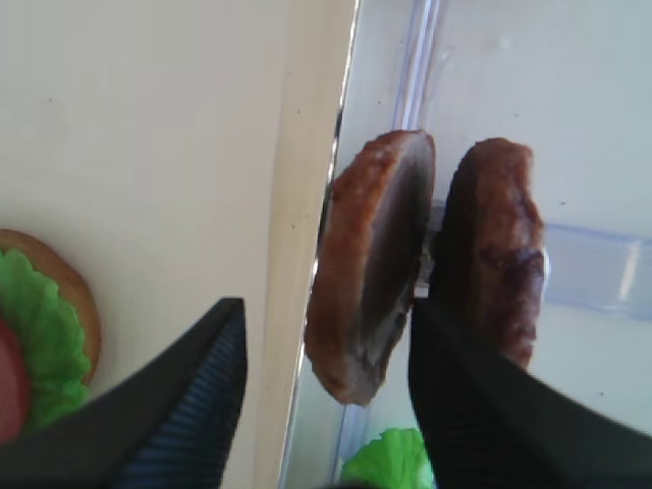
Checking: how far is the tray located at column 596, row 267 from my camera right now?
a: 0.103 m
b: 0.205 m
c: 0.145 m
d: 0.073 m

b

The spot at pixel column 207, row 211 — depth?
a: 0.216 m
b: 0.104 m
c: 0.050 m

a

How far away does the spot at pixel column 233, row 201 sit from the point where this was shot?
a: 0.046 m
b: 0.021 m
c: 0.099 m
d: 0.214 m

d

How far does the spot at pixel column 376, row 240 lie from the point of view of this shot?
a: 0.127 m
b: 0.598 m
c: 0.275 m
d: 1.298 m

a

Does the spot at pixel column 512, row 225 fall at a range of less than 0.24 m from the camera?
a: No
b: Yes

b

